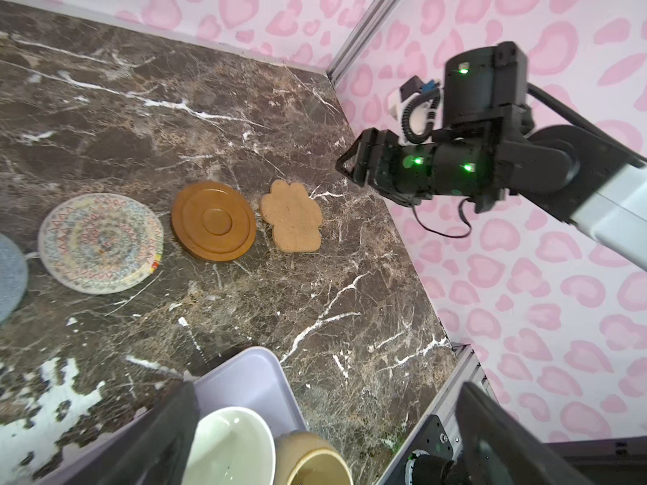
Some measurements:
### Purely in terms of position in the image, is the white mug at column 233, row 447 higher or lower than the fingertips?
lower

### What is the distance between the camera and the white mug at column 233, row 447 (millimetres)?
287 mm

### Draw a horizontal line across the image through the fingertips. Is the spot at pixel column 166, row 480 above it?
no

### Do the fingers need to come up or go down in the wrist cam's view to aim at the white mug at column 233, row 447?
down

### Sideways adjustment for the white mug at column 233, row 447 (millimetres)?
left by 94 mm

